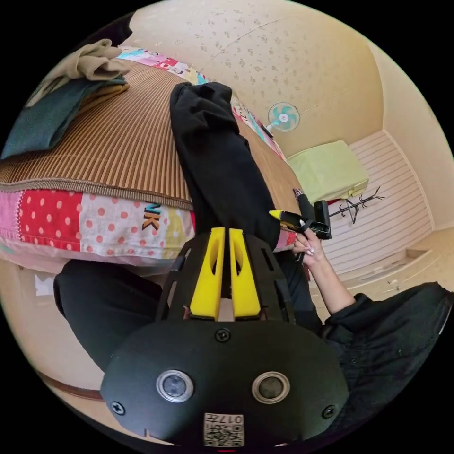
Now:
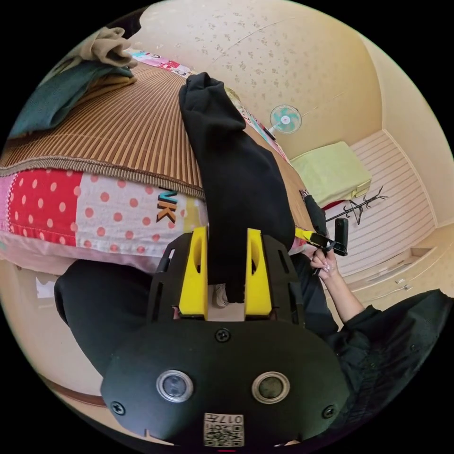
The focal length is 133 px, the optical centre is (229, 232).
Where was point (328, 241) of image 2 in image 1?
moved
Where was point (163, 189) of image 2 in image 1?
[149, 202]
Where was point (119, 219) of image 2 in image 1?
[113, 229]
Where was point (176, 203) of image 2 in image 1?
[159, 213]
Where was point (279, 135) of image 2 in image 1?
[276, 133]
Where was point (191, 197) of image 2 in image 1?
[173, 207]
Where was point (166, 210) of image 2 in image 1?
[151, 219]
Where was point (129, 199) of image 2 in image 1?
[121, 213]
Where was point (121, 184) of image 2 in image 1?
[114, 200]
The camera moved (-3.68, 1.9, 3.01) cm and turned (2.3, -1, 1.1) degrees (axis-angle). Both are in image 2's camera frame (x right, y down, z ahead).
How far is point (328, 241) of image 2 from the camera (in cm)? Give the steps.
In image 1: it moved, so can't triangulate
Estimated depth ≈ 33.1 cm
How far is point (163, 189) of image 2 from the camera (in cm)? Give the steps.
In image 1: (149, 202)
Lens distortion: too large to triangulate
Estimated depth ≈ 15.2 cm
